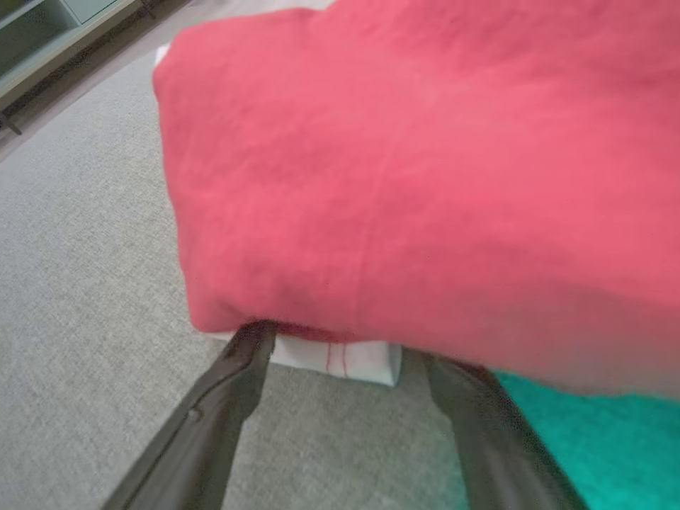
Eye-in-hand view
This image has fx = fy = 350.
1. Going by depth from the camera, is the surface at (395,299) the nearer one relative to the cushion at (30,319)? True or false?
True.
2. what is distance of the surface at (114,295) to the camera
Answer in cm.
14.4 cm, roughly.
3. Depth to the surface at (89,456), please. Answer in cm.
Around 10.5 cm.
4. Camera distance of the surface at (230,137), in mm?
The camera is 80 mm from the surface at (230,137).
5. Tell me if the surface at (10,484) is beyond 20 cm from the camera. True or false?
False.
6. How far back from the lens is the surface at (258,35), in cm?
The surface at (258,35) sits about 8.9 cm away.
